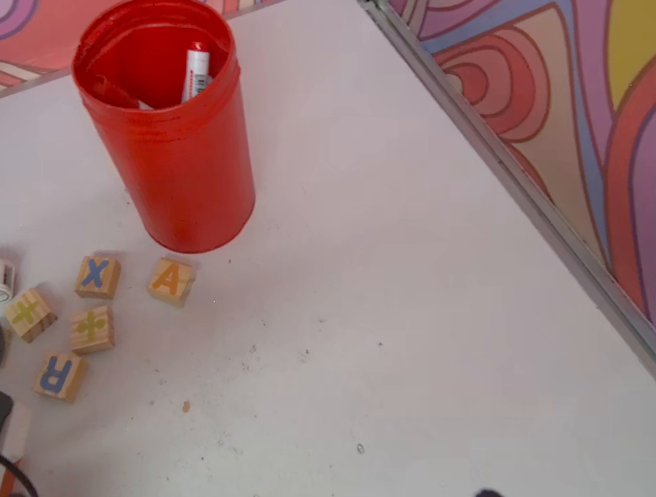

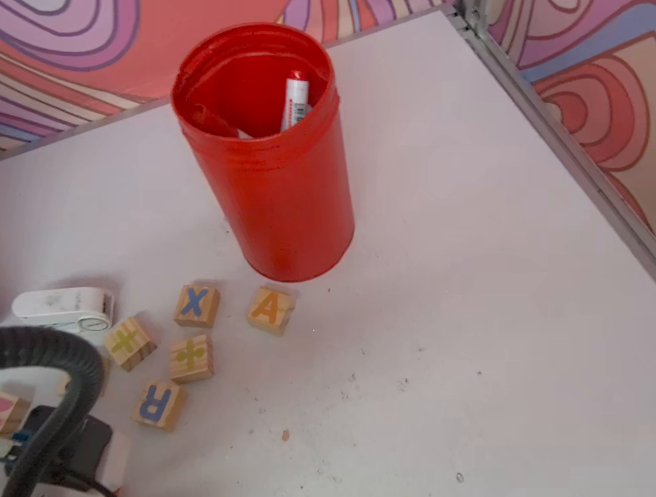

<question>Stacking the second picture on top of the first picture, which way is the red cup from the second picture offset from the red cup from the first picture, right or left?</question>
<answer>Right</answer>
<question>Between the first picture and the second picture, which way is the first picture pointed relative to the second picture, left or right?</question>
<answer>Right</answer>
